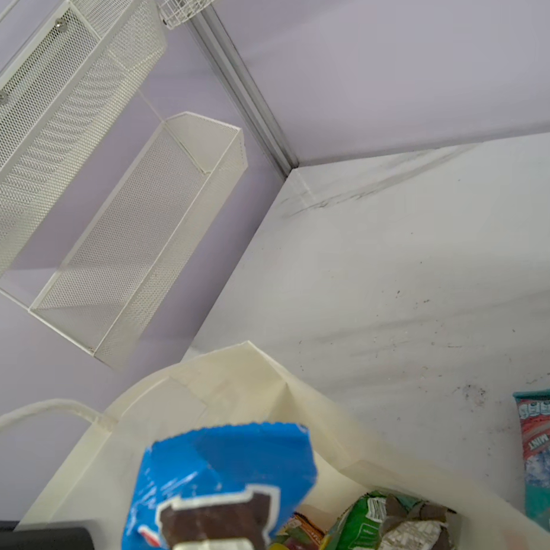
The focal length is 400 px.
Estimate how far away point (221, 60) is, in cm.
64.4
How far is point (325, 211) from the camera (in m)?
0.623
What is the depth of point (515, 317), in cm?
37.4
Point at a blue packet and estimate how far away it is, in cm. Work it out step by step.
Location: (231, 463)
Endpoints: (129, 511), (314, 463)
Span in pixels = √((314 − 129)² + (511 − 463)²) = 191 px
Physical span ≈ 4.1 cm
Depth = focal length × physical span ÷ span in pixels = 400 × 4.1 ÷ 191 = 8.6 cm
